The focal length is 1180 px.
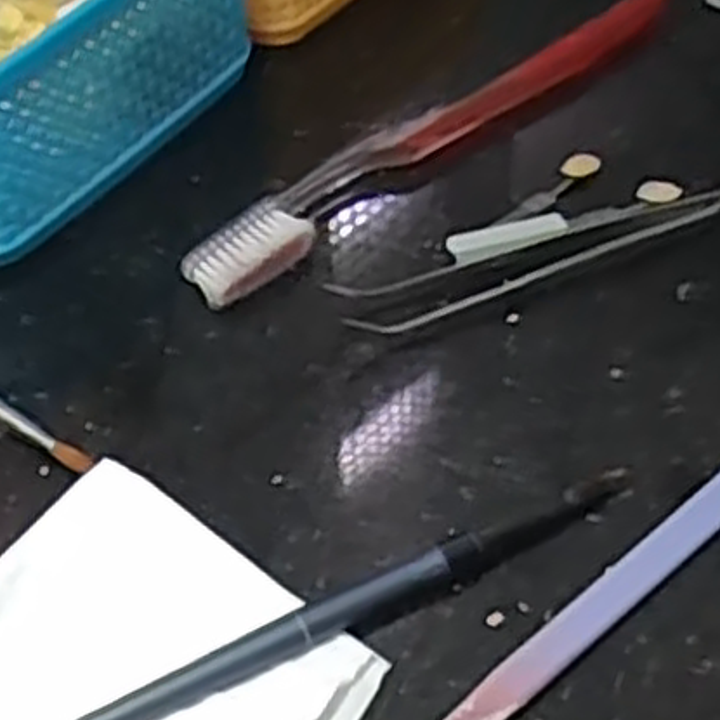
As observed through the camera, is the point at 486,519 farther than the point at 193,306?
No

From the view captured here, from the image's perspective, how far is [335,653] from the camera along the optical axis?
26.2 cm

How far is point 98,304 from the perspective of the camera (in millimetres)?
333

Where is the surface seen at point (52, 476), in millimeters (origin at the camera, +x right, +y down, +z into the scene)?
(-79, 30, 296)

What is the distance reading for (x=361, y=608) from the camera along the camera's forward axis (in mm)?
266

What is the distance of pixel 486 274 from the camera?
1.085 ft

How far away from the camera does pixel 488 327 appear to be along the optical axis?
1.060 feet

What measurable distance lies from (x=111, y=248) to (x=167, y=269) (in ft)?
0.067

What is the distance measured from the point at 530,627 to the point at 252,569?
2.52 inches

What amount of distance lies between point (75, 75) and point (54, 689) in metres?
0.170

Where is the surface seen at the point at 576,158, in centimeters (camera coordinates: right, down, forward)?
(6.3, -5.9, 35.7)

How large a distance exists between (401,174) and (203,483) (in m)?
0.121

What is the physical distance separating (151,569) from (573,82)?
20.7 centimetres

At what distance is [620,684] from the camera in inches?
10.27

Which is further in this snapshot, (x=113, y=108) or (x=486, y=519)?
(x=113, y=108)

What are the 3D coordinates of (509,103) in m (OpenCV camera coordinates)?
(0.045, -0.079, 0.371)

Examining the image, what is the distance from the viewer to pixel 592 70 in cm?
38.3

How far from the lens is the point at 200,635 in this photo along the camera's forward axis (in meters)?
0.266

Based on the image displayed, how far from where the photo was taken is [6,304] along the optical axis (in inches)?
13.18

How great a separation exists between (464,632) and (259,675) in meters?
0.047
